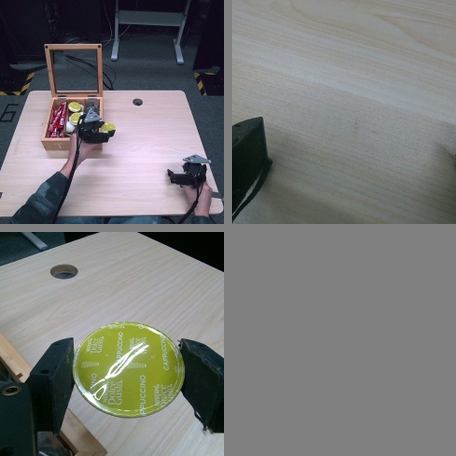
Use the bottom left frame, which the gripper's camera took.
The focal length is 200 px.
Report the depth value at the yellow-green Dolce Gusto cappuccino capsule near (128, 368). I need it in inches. ~3 in
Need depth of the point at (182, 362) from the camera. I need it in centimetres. ~8 cm
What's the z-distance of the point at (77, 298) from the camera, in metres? ~0.32 m
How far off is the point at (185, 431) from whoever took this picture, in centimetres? ~20 cm
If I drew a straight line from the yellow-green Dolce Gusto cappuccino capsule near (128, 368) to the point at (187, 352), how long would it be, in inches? ~1 in
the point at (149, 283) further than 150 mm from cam yes
